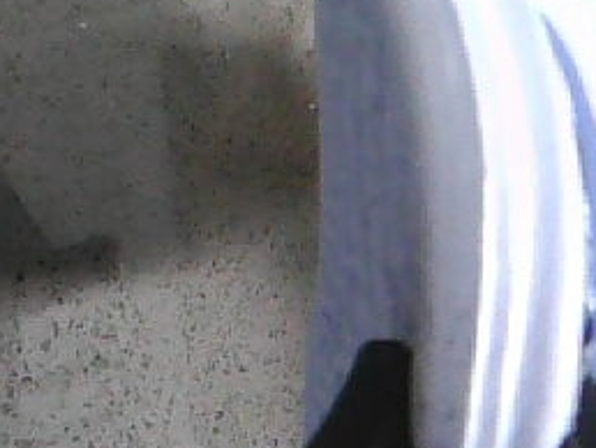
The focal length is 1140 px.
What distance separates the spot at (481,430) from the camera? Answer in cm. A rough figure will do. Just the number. 9
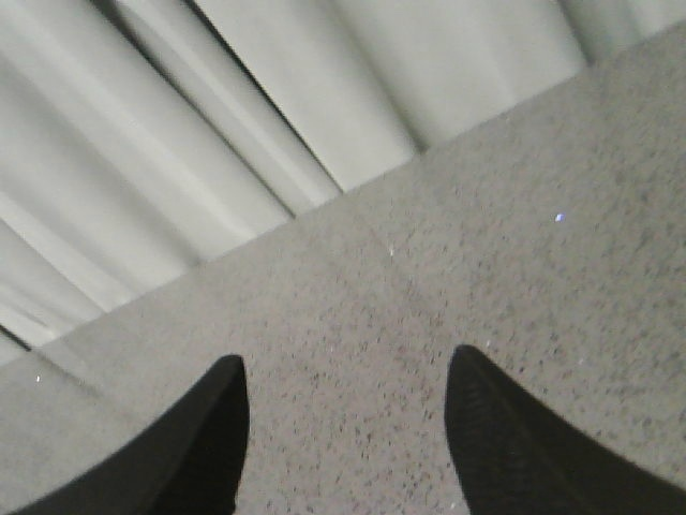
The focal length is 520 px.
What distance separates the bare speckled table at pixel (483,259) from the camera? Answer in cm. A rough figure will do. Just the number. 36
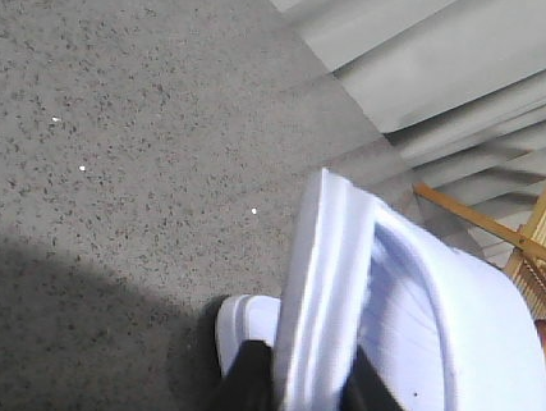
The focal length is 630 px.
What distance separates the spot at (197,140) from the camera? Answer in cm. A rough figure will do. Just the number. 45
